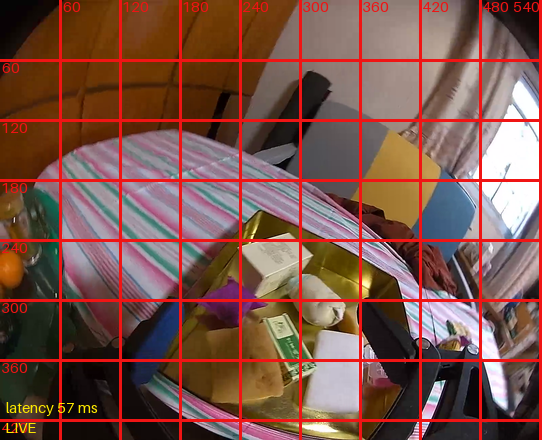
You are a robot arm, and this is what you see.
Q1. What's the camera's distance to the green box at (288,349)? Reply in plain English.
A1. Relative to the camera, the green box at (288,349) sits at a depth of 17.8 cm.

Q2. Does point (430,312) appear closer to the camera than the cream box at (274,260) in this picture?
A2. no

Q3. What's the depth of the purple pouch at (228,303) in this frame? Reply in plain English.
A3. The distance between the lens and the purple pouch at (228,303) is 20.1 cm.

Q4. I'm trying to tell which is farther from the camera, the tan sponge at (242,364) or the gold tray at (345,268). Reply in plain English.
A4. Looking at the tan sponge at (242,364) and the gold tray at (345,268), the one further back is the gold tray.

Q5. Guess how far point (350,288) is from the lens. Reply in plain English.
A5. The range from the camera to point (350,288) is 33.4 cm.

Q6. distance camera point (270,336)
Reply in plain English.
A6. By my estimate, point (270,336) is 18.4 cm from the camera.

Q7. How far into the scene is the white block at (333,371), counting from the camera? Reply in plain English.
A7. The photo places the white block at (333,371) at a depth of 17.6 cm.

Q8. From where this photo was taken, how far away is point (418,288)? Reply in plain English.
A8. The camera's distance to point (418,288) comes out to 43.3 cm.

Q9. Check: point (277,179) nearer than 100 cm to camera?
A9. yes

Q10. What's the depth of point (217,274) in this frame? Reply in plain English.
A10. Point (217,274) has a depth from the camera of 24.5 cm.

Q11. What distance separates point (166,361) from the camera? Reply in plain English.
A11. Looking through the camera, point (166,361) is about 16.0 cm away.

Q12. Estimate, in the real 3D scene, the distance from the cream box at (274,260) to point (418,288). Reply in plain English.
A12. Going straight from the cream box at (274,260) to point (418,288) covers 44.2 cm.

